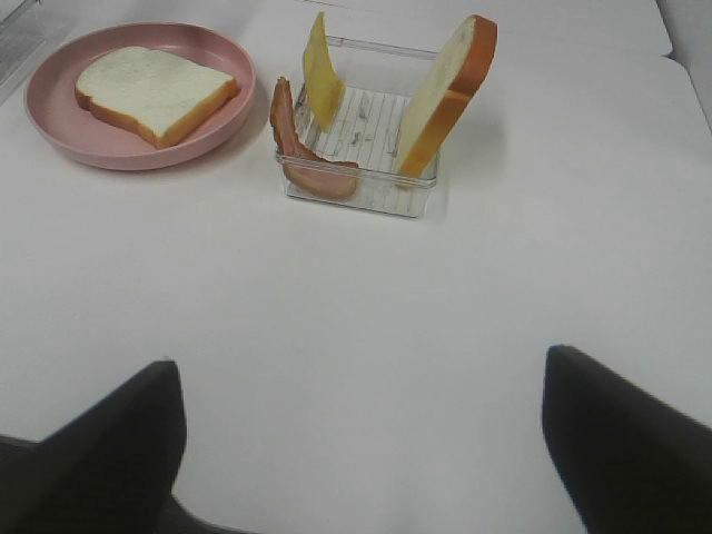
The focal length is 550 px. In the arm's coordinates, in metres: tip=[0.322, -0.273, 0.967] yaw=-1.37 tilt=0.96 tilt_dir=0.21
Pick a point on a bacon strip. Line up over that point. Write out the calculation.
Bacon strip: pixel (295, 146)
Spot straight below the gripper: below the picture
Offset right in the picture ≈ -0.045 m
Offset up in the picture ≈ 0.289 m
Picture right, in the arm's axes = (cos(yaw), sin(yaw)) = (cos(-1.37), sin(-1.37)) = (0.199, -0.980)
Picture up, in the arm's axes = (-sin(yaw), cos(yaw)) = (0.980, 0.199)
Move = offset right × picture right + offset up × picture up = -0.045 × (0.199, -0.980) + 0.289 × (0.980, 0.199) = (0.274, 0.102) m
New position = tip + move = (0.322, -0.273) + (0.274, 0.102) = (0.596, -0.171) m
Distance to move = √(0.274² + 0.102²) = 0.292 m
Lined up to begin with (within 0.02 m)? 0.292 ≥ 0.02, so no
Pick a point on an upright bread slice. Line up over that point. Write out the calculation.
Upright bread slice: pixel (451, 94)
Spot straight below the gripper: below the picture
Offset right in the picture ≈ 0.075 m
Offset up in the picture ≈ 0.290 m
Picture right, in the arm's axes = (cos(yaw), sin(yaw)) = (cos(-1.37), sin(-1.37)) = (0.199, -0.980)
Picture up, in the arm's axes = (-sin(yaw), cos(yaw)) = (0.980, 0.199)
Move = offset right × picture right + offset up × picture up = 0.075 × (0.199, -0.980) + 0.290 × (0.980, 0.199) = (0.299, -0.016) m
New position = tip + move = (0.322, -0.273) + (0.299, -0.016) = (0.621, -0.289) m
Distance to move = √(0.299² + (-0.016)²) = 0.299 m
Lined up to begin with (within 0.02 m)? 0.299 ≥ 0.02, so no
